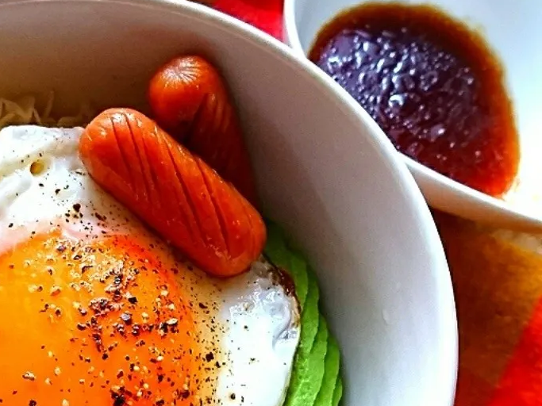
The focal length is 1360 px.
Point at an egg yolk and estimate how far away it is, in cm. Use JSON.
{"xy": [74, 364], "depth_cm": 27.4}
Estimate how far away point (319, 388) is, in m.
0.281
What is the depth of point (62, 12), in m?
0.279
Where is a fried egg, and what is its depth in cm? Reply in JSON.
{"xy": [47, 352], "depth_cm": 27.4}
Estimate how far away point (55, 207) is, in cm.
28.3
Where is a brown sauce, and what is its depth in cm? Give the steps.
Pixel: (426, 89)
Opposite edges: (342, 13), (517, 170)
Span in pixels = sqrt((517 - 342)**2 + (170 - 13)**2) = 235 px
True span ~ 5.8 cm
Depth = focal length * true span / span in pixels = 1360 * 5.8 / 235 = 33.6 cm
